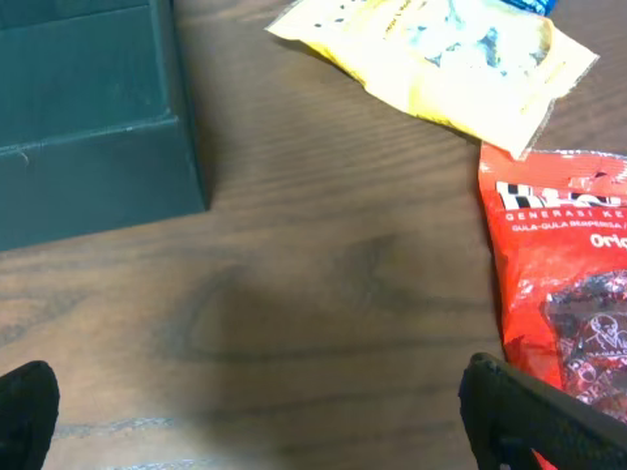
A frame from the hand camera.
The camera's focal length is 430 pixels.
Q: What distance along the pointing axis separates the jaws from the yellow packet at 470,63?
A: Approx. 18.1 centimeters.
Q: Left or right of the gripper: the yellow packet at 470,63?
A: Right.
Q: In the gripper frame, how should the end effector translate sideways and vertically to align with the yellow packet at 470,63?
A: 12.0 centimeters to the right / 6.0 centimeters up.
